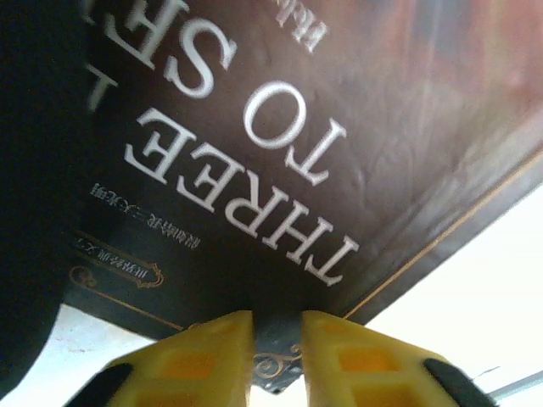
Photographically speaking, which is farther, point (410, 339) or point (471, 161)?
point (410, 339)

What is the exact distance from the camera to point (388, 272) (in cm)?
9.2

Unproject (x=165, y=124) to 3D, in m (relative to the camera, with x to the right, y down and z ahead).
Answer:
(-0.023, -0.017, 0.071)

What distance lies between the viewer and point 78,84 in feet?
0.219

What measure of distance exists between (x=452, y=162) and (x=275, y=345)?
72mm

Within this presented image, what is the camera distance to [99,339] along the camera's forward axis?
4.09 inches

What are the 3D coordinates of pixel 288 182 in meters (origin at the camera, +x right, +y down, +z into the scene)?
(0.004, -0.004, 0.078)

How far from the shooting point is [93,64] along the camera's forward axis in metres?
0.065

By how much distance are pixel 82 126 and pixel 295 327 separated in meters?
0.077

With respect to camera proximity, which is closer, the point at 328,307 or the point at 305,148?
the point at 305,148

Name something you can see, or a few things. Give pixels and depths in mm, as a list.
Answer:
- dark brown book (338, 110): 72 mm

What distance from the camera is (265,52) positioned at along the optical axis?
0.066 metres

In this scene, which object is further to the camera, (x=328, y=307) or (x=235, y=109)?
(x=328, y=307)

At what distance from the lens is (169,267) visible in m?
0.088

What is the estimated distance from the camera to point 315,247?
8.7cm

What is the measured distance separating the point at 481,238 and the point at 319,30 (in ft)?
0.247

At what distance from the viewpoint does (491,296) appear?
105mm

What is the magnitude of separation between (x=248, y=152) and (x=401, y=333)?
0.081 metres
